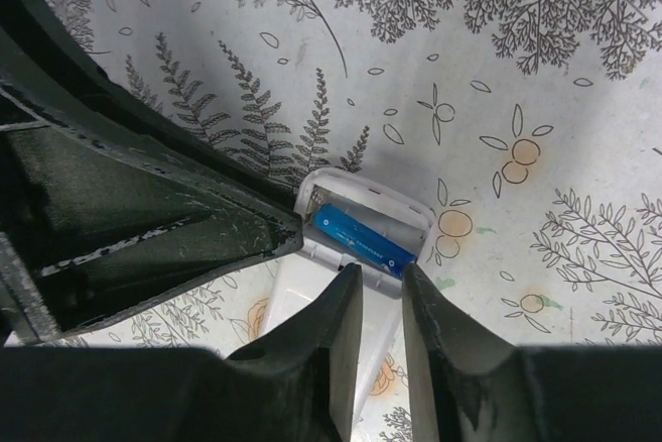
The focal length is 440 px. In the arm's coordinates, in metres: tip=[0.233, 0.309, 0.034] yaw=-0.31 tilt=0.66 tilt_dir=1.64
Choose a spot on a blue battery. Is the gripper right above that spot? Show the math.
Blue battery: pixel (334, 222)
Going straight down, the gripper lands at: (390, 262)
Offset right in the picture ≈ -0.022 m
Offset up in the picture ≈ 0.013 m
Picture right, in the arm's axes = (cos(yaw), sin(yaw)) = (cos(-0.31), sin(-0.31)) = (0.952, -0.305)
Picture up, in the arm's axes = (-sin(yaw), cos(yaw)) = (0.305, 0.952)
Move = offset right × picture right + offset up × picture up = -0.022 × (0.952, -0.305) + 0.013 × (0.305, 0.952) = (-0.017, 0.019) m
New position = tip + move = (0.233, 0.309) + (-0.017, 0.019) = (0.216, 0.328) m
Length of the move = √((-0.017)² + 0.019²) = 0.025 m
Lined up (within 0.02 m)? 0.025 ≥ 0.02, so no
